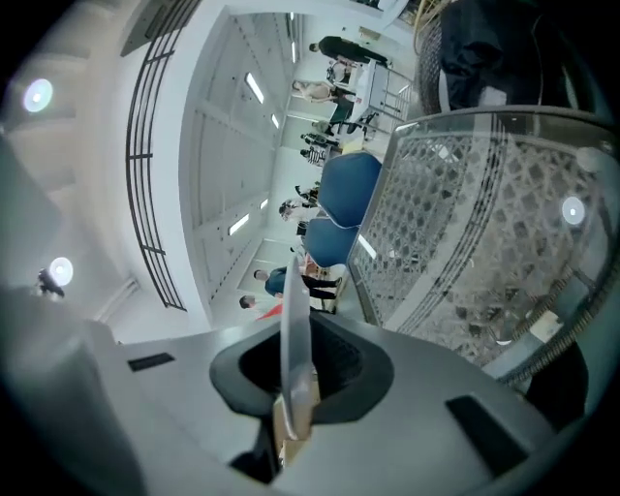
[request] Is the spot at [180, 218] or is the spot at [363, 161] the farther one from the camera?
[reply] The spot at [180, 218].
[request] Depth difference? the spot at [212, 175] vs. the spot at [194, 145]. (in feet)
[reply] Approximately 2.4 feet.
[request] At what distance from the camera does the spot at [356, 289] appear, in feet?
[reply] Approximately 1.8 feet.
[request] Which is closer: the spot at [252, 315], the spot at [396, 287]?
[reply] The spot at [396, 287].
[request] Measure how far the spot at [396, 287] and the spot at [194, 145] are from each other. (in feet)
[reply] Approximately 9.0 feet.
[request] What distance separates the spot at [180, 218] from the spot at [363, 161], in feet?
[reply] Approximately 6.9 feet.
